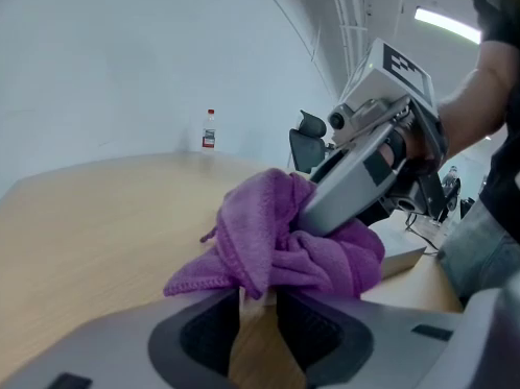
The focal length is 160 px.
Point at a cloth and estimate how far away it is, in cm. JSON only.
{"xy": [257, 252], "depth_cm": 6.9}
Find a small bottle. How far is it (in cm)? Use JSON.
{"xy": [208, 126], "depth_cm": 75.6}
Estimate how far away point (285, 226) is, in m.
0.09
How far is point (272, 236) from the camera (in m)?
0.07
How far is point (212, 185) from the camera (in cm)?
36.8
